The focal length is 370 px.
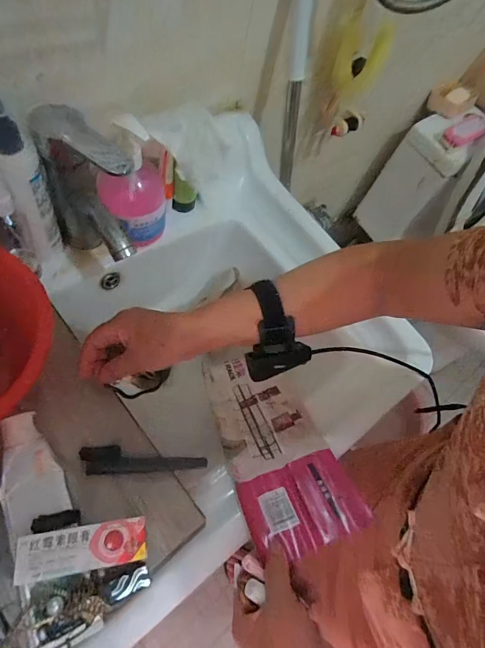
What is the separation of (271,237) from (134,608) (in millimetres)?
470

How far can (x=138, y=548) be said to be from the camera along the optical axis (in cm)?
31.9

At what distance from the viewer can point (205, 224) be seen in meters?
0.55

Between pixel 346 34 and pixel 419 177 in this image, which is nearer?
pixel 346 34

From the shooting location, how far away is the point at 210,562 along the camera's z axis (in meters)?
0.34

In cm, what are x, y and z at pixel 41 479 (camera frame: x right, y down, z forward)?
(-18.3, 14.1, 33.6)

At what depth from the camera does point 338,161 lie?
1.02 m

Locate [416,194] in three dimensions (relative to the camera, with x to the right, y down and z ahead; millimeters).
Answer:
(473, -351, 1002)

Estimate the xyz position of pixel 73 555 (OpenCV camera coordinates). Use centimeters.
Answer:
(-13.9, 19.0, 30.4)

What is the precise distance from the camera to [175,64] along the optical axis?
1.487 ft

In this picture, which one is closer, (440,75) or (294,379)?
(294,379)

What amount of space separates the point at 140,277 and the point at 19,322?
21.2 cm

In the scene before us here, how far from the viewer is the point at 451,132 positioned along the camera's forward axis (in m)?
0.88

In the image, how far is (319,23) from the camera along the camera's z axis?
21.38 inches

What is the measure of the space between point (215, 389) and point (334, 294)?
22.3cm

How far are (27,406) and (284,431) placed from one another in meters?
0.27

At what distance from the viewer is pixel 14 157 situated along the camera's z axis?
0.34m

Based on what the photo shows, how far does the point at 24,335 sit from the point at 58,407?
3.27 inches

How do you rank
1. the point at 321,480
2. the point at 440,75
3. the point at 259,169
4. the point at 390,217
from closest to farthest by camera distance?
the point at 321,480 < the point at 259,169 < the point at 440,75 < the point at 390,217

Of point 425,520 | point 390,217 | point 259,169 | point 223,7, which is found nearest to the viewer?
point 425,520

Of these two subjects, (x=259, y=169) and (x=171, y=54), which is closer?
(x=171, y=54)

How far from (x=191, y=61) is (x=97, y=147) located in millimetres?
177

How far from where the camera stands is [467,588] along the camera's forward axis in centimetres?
24.7
